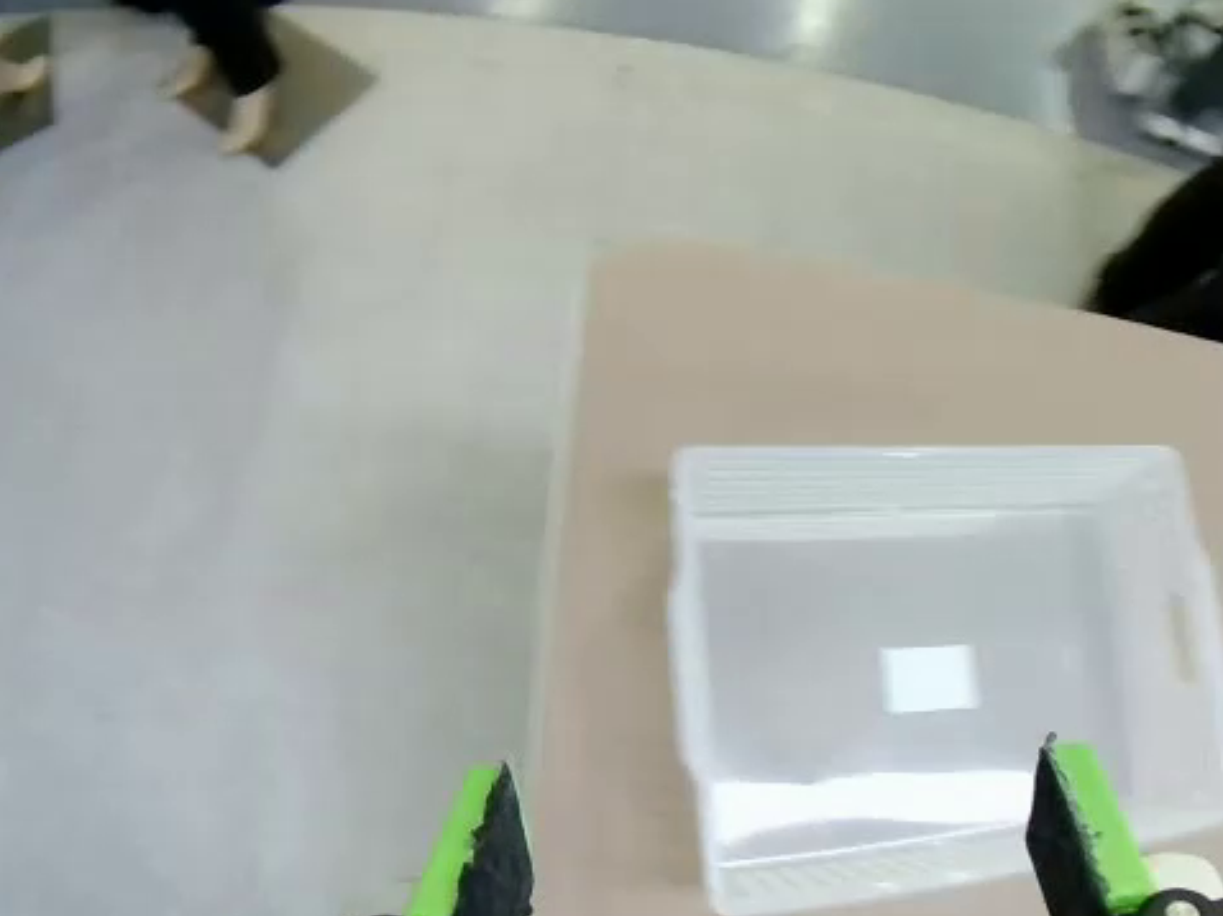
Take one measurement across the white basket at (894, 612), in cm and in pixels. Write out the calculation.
Physical span: about 21.6 cm
Edges: (931, 448), (969, 881)
Span in pixels = sqrt((969 - 931)^2 + (881 - 448)^2) = 435 px
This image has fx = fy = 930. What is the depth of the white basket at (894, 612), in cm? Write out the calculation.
Distance from the camera = focal length * physical span / span in pixels = 930 * 21.6 / 435 = 46.2 cm
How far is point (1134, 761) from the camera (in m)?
0.50
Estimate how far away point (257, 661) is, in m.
1.22
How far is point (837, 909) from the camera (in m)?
0.45
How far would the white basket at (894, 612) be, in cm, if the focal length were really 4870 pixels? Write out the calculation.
Distance from the camera = focal length * physical span / span in pixels = 4870 * 21.6 / 435 = 241.8 cm
